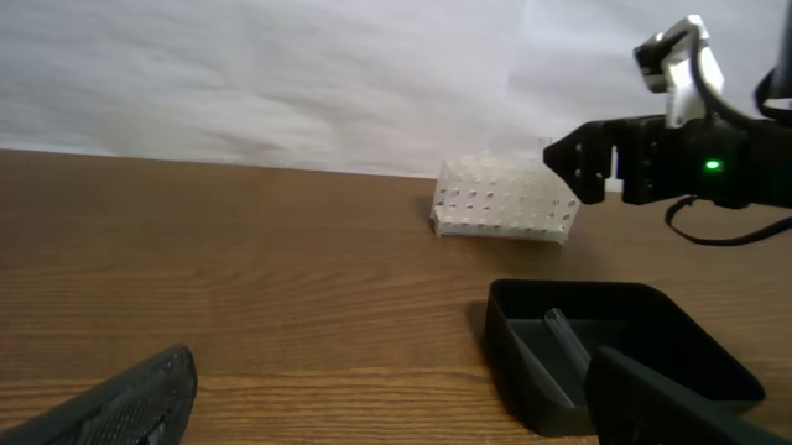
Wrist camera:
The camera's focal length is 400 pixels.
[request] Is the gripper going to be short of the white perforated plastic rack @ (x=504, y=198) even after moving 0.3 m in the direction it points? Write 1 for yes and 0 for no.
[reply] 1
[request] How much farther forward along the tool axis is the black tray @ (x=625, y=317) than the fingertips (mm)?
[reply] The black tray @ (x=625, y=317) is 258 mm ahead.
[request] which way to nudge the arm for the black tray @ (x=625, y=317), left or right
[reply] right
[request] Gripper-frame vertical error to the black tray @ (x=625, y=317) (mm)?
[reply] The up/down move of the end effector in its own frame that lines it up with the black tray @ (x=625, y=317) is 187 mm down.
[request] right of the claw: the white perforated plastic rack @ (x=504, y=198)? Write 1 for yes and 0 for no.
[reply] 1
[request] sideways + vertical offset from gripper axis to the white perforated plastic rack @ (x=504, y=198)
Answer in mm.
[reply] It's 117 mm right and 117 mm down in the gripper's frame.
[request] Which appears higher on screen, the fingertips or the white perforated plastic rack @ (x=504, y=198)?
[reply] In the frame, the white perforated plastic rack @ (x=504, y=198) appears higher than the fingertips.
